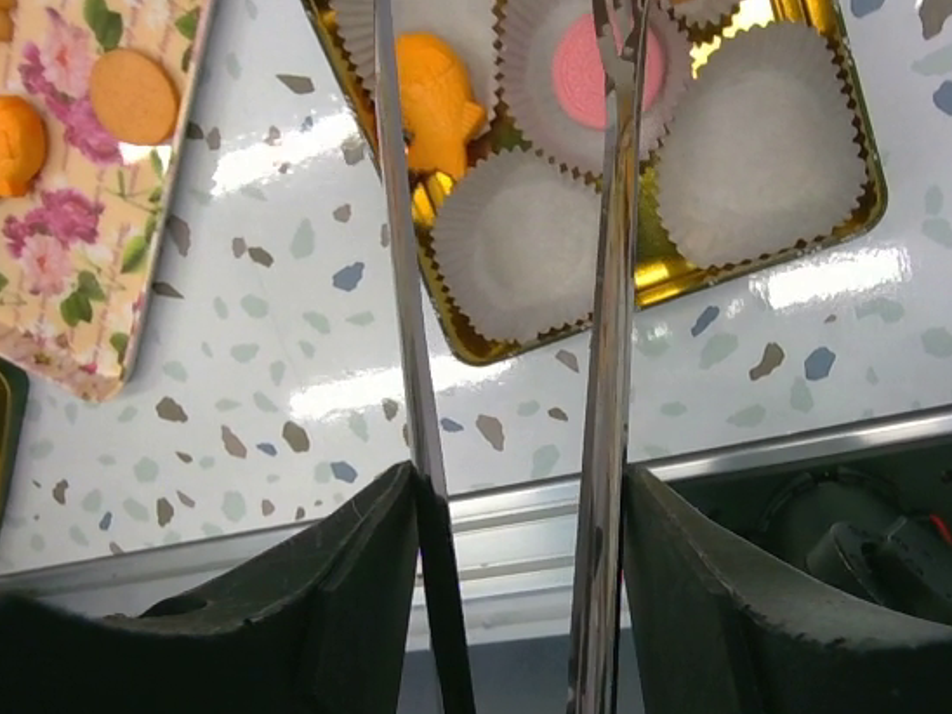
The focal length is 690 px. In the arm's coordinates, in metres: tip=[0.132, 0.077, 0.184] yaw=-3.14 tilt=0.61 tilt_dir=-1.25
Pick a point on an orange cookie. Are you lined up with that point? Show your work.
Orange cookie: pixel (132, 92)
Spot straight below the gripper: (607, 327)
Gap right in the image ≈ -0.222 m
Gap up in the image ≈ 0.105 m
Image right, in the arm's axes = (cos(yaw), sin(yaw)) = (cos(-3.14), sin(-3.14)) = (-1.000, -0.002)
Image up, in the arm's axes = (-sin(yaw), cos(yaw)) = (0.002, -1.000)
Move = gap right · image right + gap up · image up = -0.222 · (-1.000, -0.002) + 0.105 · (0.002, -1.000) = (0.222, -0.105) m
Goal = tip + move = (0.132, 0.077) + (0.222, -0.105) = (0.354, -0.028) m
Distance to move = √(0.222² + (-0.105)²) = 0.246 m
Lined up (within 0.02 m)? 0.246 ≥ 0.02, so no
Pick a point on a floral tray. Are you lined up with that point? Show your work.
Floral tray: pixel (54, 263)
Spot straight below the gripper: (607, 327)
Gap right in the image ≈ -0.295 m
Gap up in the image ≈ 0.024 m
Image right, in the arm's axes = (cos(yaw), sin(yaw)) = (cos(-3.14), sin(-3.14)) = (-1.000, -0.002)
Image up, in the arm's axes = (-sin(yaw), cos(yaw)) = (0.002, -1.000)
Move = gap right · image right + gap up · image up = -0.295 · (-1.000, -0.002) + 0.024 · (0.002, -1.000) = (0.295, -0.023) m
Goal = tip + move = (0.132, 0.077) + (0.295, -0.023) = (0.427, 0.054) m
Distance to move = √(0.295² + (-0.023)²) = 0.296 m
Lined up (within 0.02 m)? 0.296 ≥ 0.02, so no
